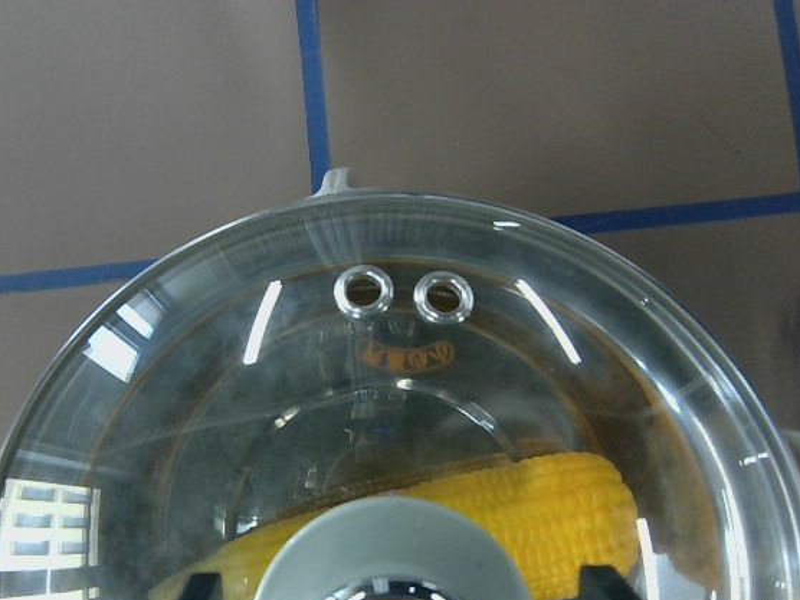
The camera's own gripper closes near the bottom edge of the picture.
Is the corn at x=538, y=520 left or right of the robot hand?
Right.

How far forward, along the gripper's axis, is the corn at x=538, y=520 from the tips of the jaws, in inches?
About 2.6 in.

